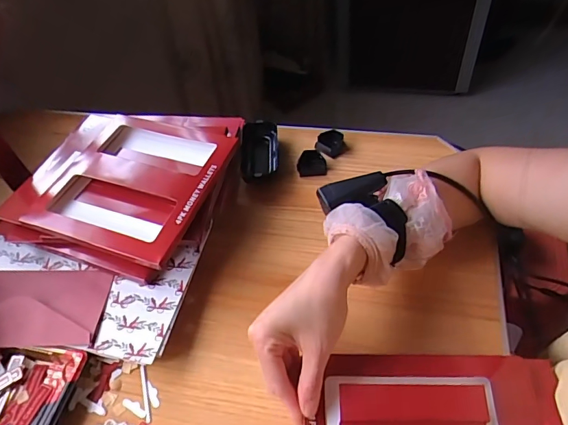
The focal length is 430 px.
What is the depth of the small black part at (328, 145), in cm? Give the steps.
Opposite edges: (315, 145), (346, 145)
Physical span ≈ 4.5 cm
Span in pixels = 346 - 315 = 31 px
Distance = focal length * physical span / span in pixels = 430 * 4.5 / 31 = 62.4 cm
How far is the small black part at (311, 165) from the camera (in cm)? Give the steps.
Opposite edges: (296, 165), (327, 165)
Physical span ≈ 4.2 cm
Span in pixels = 327 - 296 = 31 px
Distance = focal length * physical span / span in pixels = 430 * 4.2 / 31 = 58.3 cm
